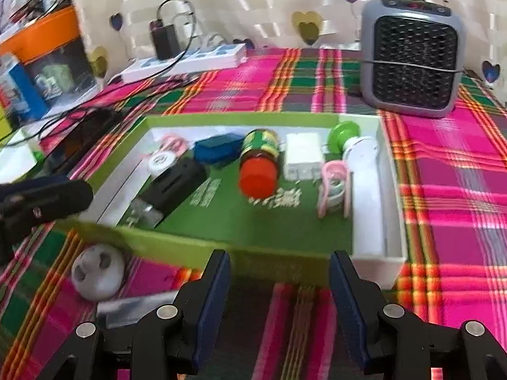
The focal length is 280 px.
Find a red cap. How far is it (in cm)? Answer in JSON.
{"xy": [257, 178], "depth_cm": 20.0}
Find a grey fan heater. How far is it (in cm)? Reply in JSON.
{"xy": [412, 41], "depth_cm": 23.5}
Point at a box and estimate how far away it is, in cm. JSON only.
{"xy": [379, 235], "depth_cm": 18.2}
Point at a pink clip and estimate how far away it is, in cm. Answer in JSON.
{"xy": [336, 169], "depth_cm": 21.2}
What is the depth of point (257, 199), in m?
0.21
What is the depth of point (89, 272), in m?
0.16
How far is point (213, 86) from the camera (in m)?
0.40
